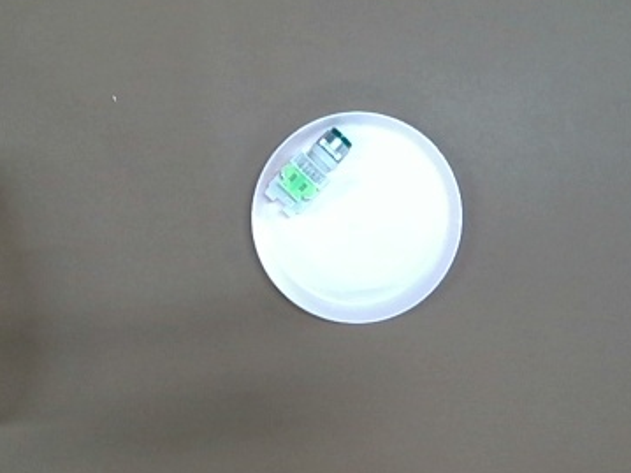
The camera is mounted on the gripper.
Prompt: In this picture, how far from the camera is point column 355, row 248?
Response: 24.2 inches.

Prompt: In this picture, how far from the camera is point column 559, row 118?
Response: 23.9 inches.

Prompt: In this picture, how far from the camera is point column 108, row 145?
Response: 24.4 inches.

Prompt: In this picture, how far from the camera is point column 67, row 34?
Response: 24.3 inches.

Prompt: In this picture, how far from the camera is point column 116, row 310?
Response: 24.7 inches.

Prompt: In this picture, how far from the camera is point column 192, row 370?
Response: 24.7 inches.

